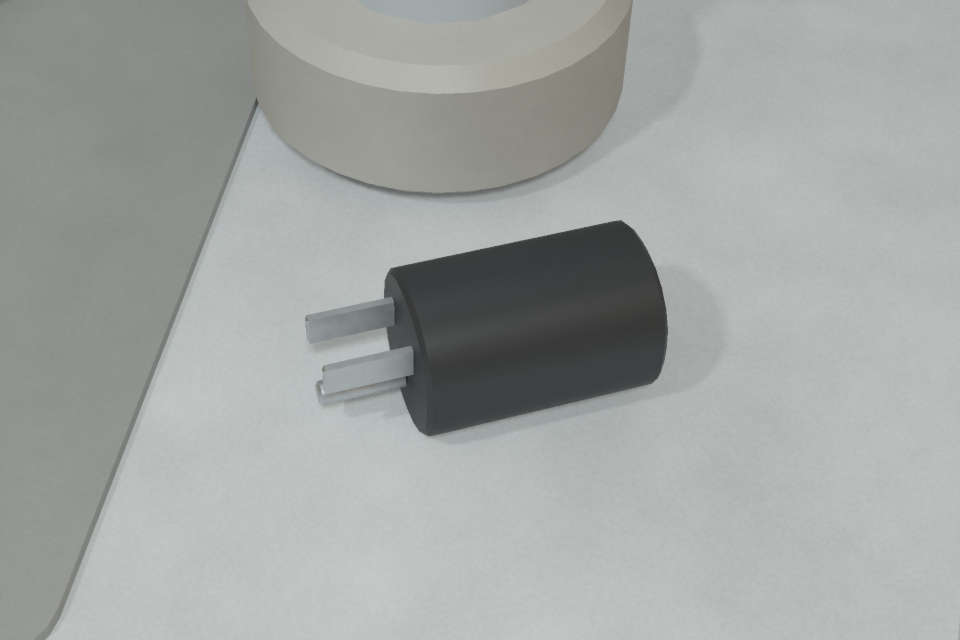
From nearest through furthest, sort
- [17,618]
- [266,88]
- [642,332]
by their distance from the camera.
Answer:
[17,618]
[642,332]
[266,88]

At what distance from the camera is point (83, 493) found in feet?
0.934

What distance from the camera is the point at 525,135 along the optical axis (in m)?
0.330

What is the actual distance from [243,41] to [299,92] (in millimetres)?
53

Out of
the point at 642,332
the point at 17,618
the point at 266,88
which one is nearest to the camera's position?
the point at 17,618

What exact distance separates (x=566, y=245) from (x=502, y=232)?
1.91 inches

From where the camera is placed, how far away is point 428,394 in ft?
0.919

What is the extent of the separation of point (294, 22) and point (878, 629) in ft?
0.546

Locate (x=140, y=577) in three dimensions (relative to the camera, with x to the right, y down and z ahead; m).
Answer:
(-0.060, 0.045, 0.276)

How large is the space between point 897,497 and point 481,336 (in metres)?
0.084

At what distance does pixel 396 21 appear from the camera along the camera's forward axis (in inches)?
12.81

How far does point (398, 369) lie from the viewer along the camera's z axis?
11.17 inches

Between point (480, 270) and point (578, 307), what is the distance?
0.019 metres

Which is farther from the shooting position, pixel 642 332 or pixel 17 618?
pixel 642 332

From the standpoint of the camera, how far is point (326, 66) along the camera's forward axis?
32.0 centimetres

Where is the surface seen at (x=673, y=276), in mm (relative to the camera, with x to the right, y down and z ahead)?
(41, -9, 330)

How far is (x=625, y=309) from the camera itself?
0.285 meters

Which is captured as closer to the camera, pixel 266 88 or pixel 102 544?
pixel 102 544

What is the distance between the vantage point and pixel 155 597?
0.897 ft

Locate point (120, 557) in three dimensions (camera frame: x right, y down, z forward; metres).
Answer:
(-0.064, 0.042, 0.279)

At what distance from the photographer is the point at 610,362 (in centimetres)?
28.9

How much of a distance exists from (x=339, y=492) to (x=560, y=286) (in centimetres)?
5.6
